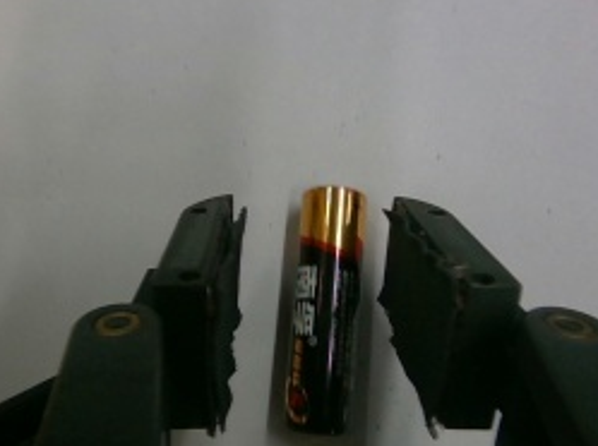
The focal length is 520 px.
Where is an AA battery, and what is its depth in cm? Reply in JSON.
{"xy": [325, 305], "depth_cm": 10.4}
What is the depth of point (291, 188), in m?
0.123
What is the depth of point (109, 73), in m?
0.133
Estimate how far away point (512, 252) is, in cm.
11.7
